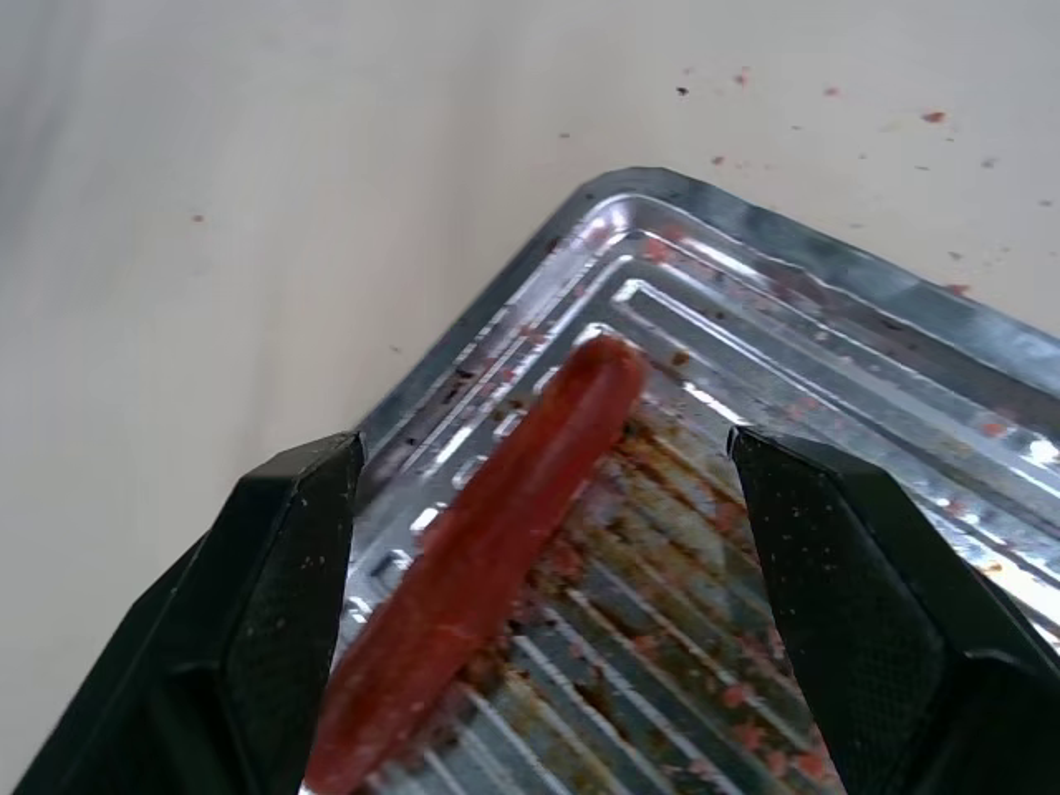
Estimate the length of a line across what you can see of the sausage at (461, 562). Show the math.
True span ~ 2.3 cm
Edges: (424, 537), (516, 599)
Span in the image = sqrt((516 - 424)**2 + (599 - 537)**2) = 111 px
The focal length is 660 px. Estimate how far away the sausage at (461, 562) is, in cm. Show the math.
Depth = focal length * true span / span in the image = 660 * 2.3 / 111 = 13.7 cm
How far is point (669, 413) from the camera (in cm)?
14.0
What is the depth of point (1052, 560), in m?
0.109
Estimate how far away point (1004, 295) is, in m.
0.133
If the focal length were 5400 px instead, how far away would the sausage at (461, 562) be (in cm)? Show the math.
Depth = focal length * true span / span in the image = 5400 * 2.3 / 111 = 111.9 cm
